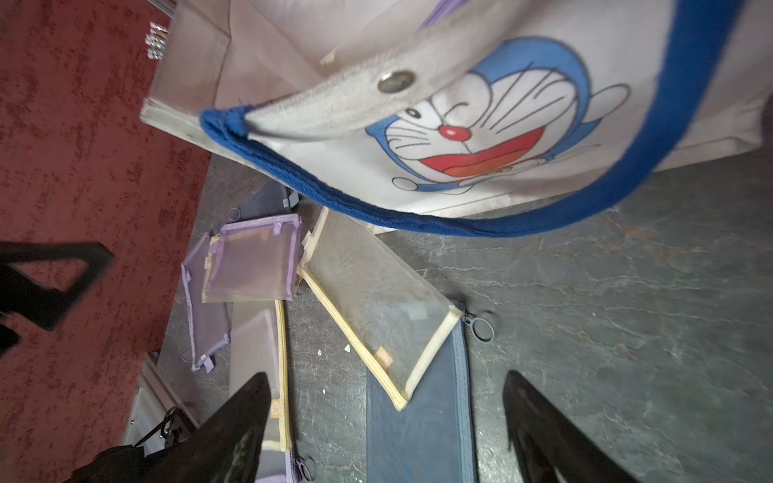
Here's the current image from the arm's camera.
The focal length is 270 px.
(1) For alignment with the bag seen at (x=508, y=103), would you move the gripper left or right? Answer in a sentence.
Solution: Horizontally, the bag seen at (x=508, y=103) is offset from the gripper to the right.
(2) Up or down from the gripper's aim in the wrist cam: how far to the bag seen at (x=508, y=103)? (in cm) Answer in a sentence.
Solution: Aligning the fingers with the bag seen at (x=508, y=103), as seen in the wrist camera, takes a vertical move of 8.3 centimeters up.
(3) How far is the bag seen at (x=508, y=103) beyond where the jaws currently end, along the gripper axis? (in cm) Answer in a sentence.
Solution: In the pointing direction, the distance still to close between the jaws and the bag seen at (x=508, y=103) is 7.9 centimeters.
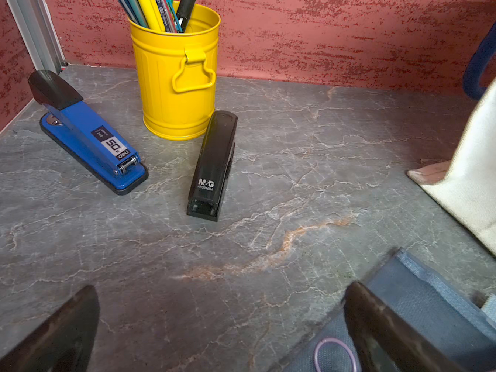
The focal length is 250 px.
(4) For alignment with the blue stapler, would you move the gripper left or right? Answer in a sentence.
Solution: Horizontally, the blue stapler is offset from the gripper to the left.
(5) Up or down from the gripper's aim in the wrist cam: how far to the blue stapler? (in cm) Answer in a sentence.
Solution: Aligning the fingers with the blue stapler, as seen in the wrist camera, takes a vertical move of 0.8 centimeters up.
(6) How far is the blue stapler beyond where the jaws currently end, along the gripper axis? (in cm) Answer in a sentence.
Solution: In the pointing direction, the distance still to close between the jaws and the blue stapler is 15.7 centimeters.
